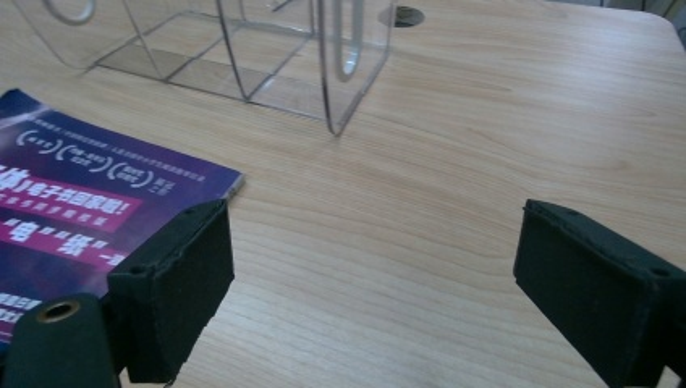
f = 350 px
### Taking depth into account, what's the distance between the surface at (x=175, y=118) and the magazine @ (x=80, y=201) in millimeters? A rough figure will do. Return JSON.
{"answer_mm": 90}

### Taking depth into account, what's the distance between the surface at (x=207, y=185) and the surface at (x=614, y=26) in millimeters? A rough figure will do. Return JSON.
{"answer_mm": 392}

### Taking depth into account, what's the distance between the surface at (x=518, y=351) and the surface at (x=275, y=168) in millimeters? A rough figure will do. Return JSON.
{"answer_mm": 163}

